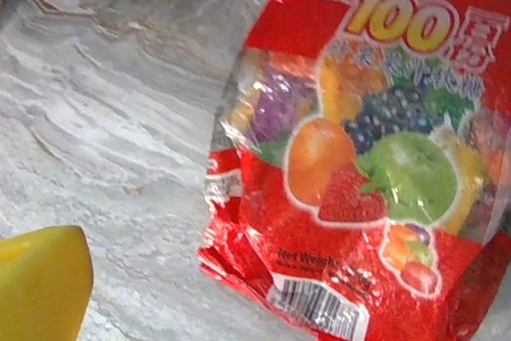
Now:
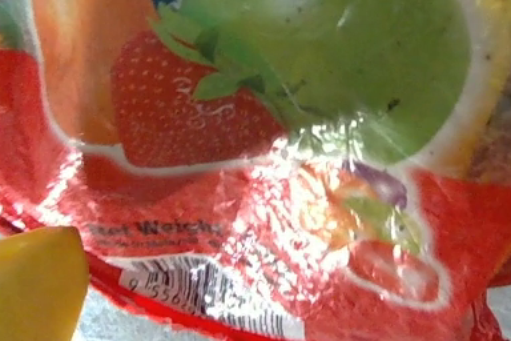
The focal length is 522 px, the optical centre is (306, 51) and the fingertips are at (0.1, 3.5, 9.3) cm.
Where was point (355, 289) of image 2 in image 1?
[401, 289]
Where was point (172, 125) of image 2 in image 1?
[344, 202]
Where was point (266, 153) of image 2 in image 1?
[376, 220]
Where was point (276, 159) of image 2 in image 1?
[380, 223]
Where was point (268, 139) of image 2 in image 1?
[379, 213]
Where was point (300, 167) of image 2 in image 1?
[389, 226]
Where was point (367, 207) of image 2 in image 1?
[414, 244]
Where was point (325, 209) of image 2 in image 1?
[395, 247]
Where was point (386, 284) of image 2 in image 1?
[414, 285]
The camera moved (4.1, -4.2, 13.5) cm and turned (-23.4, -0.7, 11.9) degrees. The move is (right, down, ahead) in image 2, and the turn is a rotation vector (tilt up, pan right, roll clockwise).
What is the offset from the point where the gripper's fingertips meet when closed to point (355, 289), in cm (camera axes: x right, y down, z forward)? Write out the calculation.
Same point in image 1: (401, 289)
Lens distortion: small
Corrected for the turn = (401, 289) rotated by (23.4, 0.7, -11.9) degrees = (422, 40)
Parallax in y = 40 − 289 = -249 px
Pixels from centre = 40 − 51 = -11 px
Depth = (focal length × move down − pixels from centre × move ahead) ÷ parallax = (522 × (-4.2) − (-11) × 13.5) ÷ (-249) = (-2192.4 − (-148.5)) ÷ (-249) = -2043.9 ÷ (-249) = 8.2 cm
Right of the camera = (x − centre x) × depth ÷ focal length = (355 − 306) × 8.2 ÷ 522 = 0.8 cm
Down from the camera = (y − centre y) × depth ÷ focal length = (289 − 51) × 8.2 ÷ 522 = 3.7 cm
Offset = (right, down, depth) − fingertips = (0.8, 3.7, 8.2) − (0.1, 3.5, 9.3) = (0.7, 0.2, -1.1) cm
Between the fingers? yes
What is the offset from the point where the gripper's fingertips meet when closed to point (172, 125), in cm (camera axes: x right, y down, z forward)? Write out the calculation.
Same point in image 1: (344, 202)
Lens distortion: small
Corrected for the turn = (344, 202) rotated by (23.4, 0.7, -11.9) degrees = (357, -25)
Parallax in x = 357 − 172 = 185 px
Pixels from centre = 357 − 306 = 51 px
Depth = (focal length × move right − pixels from centre × move ahead) ÷ parallax = (522 × 4.1 − 51 × 13.5) ÷ 185 = (2140.2 − 688.5) ÷ 185 = 1451.7 ÷ 185 = 7.8 cm
Right of the camera = (x − centre x) × depth ÷ focal length = (172 − 306) × 7.8 ÷ 522 = -2.0 cm
Down from the camera = (y − centre y) × depth ÷ focal length = (125 − 51) × 7.8 ÷ 522 = 1.1 cm
Offset = (right, down, depth) − fingertips = (-2.0, 1.1, 7.8) − (0.1, 3.5, 9.3) = (-2.1, -2.4, -1.5) cm
Between the fingers? no
